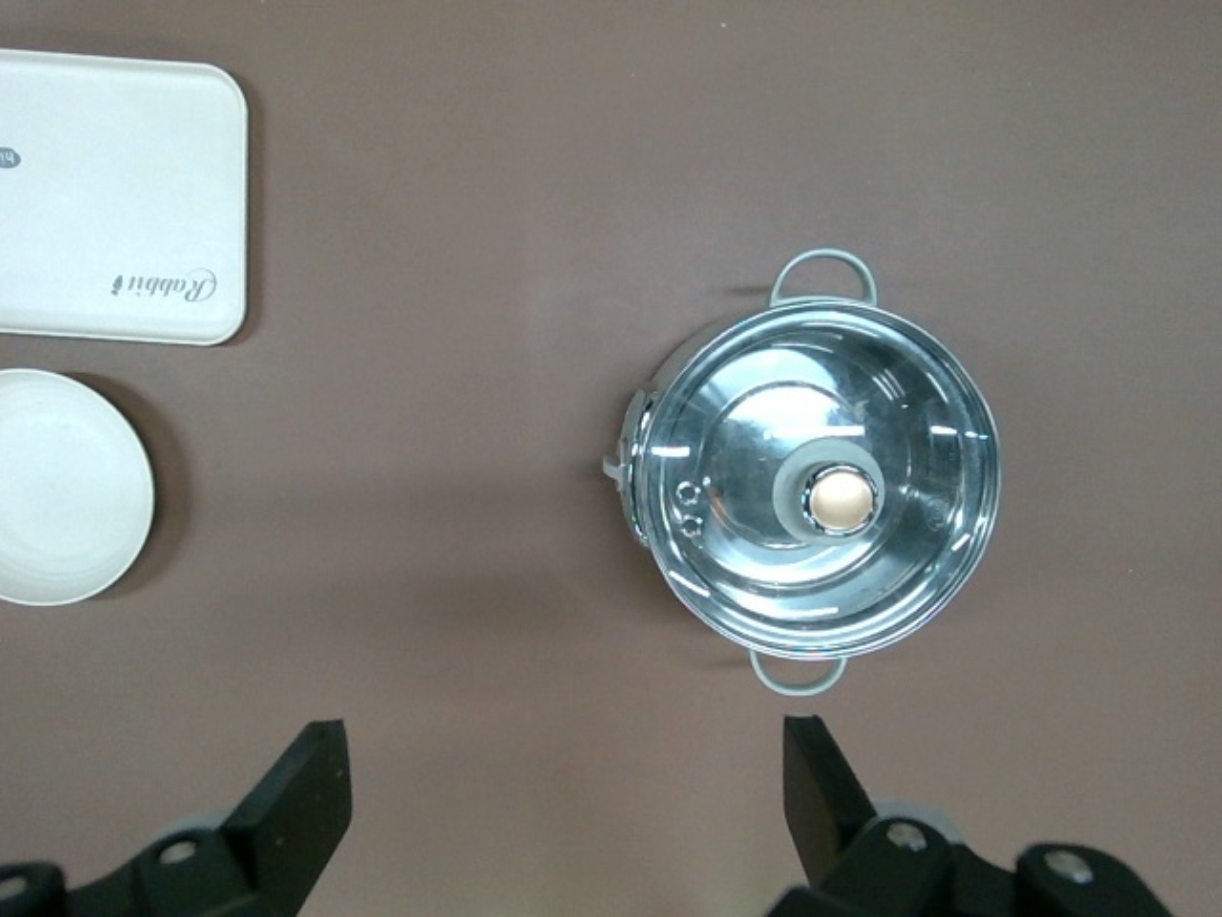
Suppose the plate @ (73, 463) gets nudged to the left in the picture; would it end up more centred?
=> No.
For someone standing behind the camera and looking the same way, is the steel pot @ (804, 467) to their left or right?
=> Right.
